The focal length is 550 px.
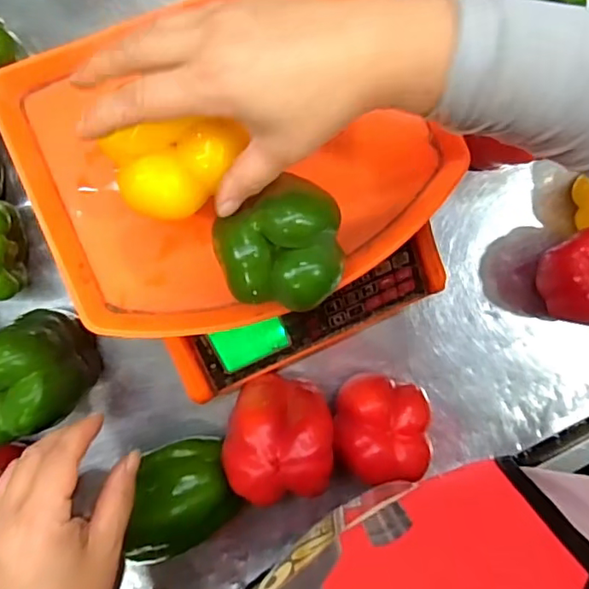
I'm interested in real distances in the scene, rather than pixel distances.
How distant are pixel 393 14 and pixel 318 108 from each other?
0.174ft

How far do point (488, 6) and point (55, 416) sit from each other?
0.384m

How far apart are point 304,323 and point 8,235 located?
0.243 meters

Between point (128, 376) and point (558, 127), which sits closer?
point (558, 127)

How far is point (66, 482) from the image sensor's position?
35.0cm

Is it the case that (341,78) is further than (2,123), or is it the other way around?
(2,123)

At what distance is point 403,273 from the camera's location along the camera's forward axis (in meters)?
0.460

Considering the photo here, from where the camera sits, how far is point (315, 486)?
417mm

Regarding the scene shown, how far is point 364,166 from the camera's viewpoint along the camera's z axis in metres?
0.386

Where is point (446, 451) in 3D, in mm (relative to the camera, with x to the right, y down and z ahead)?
(138, 138, 518)

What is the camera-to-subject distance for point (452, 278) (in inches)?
20.19

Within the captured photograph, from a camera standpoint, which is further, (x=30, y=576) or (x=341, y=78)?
(x=30, y=576)

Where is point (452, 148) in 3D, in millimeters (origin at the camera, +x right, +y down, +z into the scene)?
(113, -105, 376)

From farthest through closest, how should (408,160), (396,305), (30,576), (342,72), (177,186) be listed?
(396,305)
(408,160)
(30,576)
(177,186)
(342,72)

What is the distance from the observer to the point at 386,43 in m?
0.229

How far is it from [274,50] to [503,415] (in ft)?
1.356

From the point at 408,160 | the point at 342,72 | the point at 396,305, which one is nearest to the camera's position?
the point at 342,72

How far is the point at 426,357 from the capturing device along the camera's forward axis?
0.519m

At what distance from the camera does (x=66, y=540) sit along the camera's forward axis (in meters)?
0.340

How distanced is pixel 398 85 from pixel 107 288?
24.1cm

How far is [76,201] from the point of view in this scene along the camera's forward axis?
37.3 centimetres

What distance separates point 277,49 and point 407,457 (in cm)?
32.5

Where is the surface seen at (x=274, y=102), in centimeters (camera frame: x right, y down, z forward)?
(-0.9, -8.9, 24.1)
